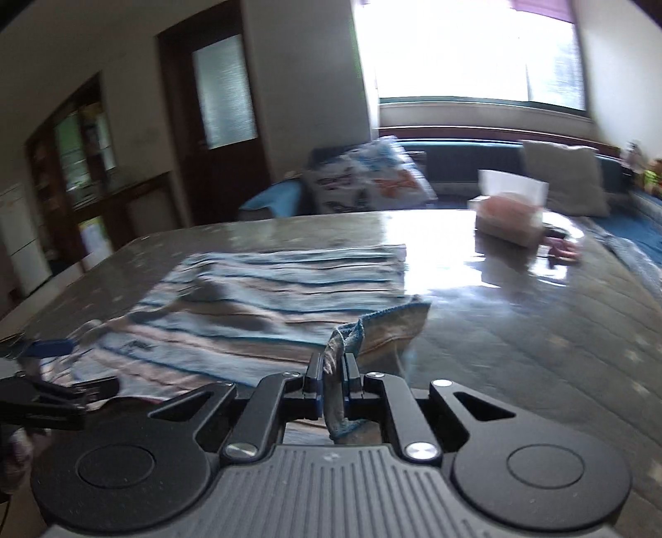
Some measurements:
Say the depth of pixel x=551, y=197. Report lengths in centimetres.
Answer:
approximately 144.4 cm
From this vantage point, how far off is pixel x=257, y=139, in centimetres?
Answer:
approximately 202.8 cm
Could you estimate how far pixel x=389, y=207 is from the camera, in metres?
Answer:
approximately 1.523 m
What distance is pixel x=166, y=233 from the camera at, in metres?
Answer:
approximately 0.793 m
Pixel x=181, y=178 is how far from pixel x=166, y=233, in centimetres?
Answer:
approximately 187.0 cm
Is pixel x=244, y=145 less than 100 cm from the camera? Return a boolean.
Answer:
false
